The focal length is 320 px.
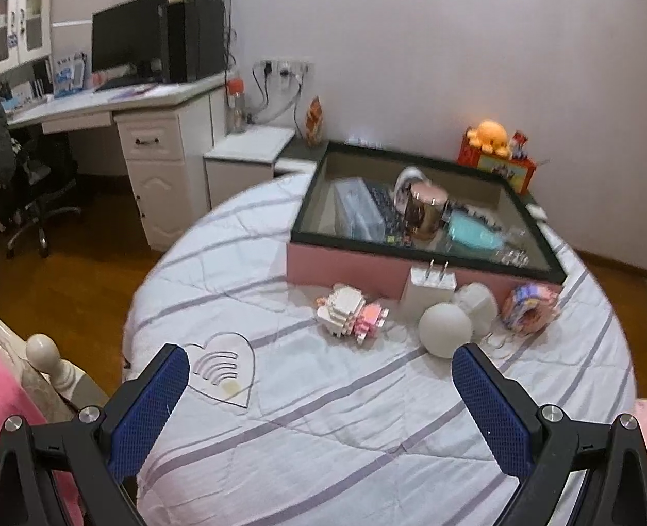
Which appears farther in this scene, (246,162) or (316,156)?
(316,156)

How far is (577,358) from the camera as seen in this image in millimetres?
238

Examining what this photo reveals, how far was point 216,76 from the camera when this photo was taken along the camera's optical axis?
1.13 metres

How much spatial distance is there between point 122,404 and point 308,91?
1.49m

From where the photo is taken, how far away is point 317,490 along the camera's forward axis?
0.526 ft

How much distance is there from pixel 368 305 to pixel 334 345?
0.141ft

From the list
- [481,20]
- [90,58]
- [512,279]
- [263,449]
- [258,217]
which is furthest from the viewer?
[90,58]

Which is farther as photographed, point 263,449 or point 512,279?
point 512,279

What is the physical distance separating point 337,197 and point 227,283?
13.8cm

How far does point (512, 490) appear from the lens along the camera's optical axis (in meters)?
0.15

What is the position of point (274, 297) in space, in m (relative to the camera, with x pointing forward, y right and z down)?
(0.281, -0.044, 0.031)

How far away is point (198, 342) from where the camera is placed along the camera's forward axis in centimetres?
23.6

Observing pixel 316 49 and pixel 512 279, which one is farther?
pixel 316 49

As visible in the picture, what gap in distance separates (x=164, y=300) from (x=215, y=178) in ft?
3.58

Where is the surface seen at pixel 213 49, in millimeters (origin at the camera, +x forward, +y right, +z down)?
(1071, -465, -909)

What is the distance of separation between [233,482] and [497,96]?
5.245 feet

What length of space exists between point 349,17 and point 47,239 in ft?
6.46

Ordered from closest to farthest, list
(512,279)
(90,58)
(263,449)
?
(263,449), (512,279), (90,58)

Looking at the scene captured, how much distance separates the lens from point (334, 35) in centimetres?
111.7

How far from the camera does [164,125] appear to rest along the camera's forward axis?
3.102 feet

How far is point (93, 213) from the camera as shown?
1.54 meters

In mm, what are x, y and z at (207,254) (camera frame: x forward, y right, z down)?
(315, -120, -8)

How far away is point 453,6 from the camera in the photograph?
0.94 metres
